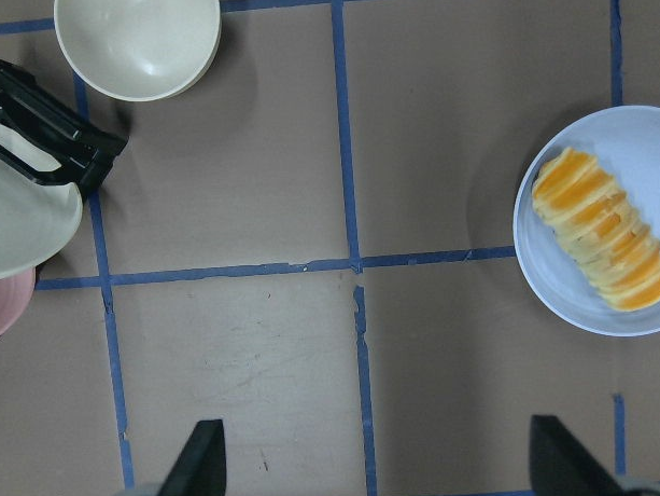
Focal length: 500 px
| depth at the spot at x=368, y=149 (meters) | 0.458 |
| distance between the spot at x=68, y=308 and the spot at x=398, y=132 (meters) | 0.358 |
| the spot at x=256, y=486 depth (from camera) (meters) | 0.507 |
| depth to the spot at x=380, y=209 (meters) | 0.466 |
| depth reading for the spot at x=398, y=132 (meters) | 0.455 |
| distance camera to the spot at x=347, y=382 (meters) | 0.490 |
